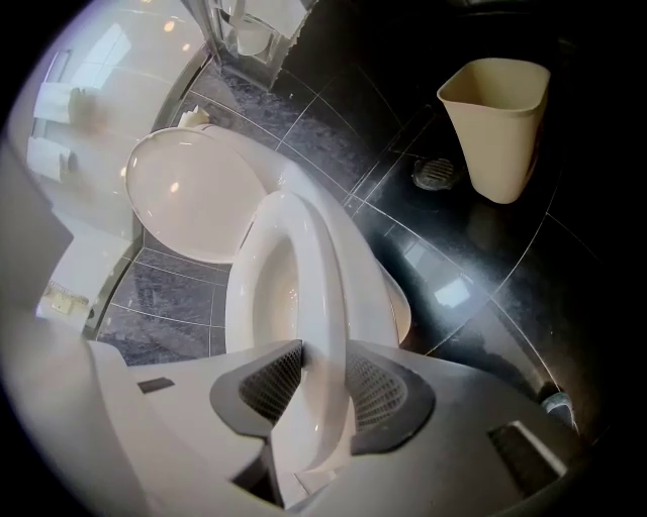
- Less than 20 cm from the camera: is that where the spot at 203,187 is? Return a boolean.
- False
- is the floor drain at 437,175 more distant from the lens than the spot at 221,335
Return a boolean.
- False
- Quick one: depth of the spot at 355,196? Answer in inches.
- Depth: 27.7 in.
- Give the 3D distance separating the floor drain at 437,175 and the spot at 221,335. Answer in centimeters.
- Around 101.0 cm.
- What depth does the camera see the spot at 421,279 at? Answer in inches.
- The spot at 421,279 sits about 16.2 in away.
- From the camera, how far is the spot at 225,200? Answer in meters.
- 0.334 m.
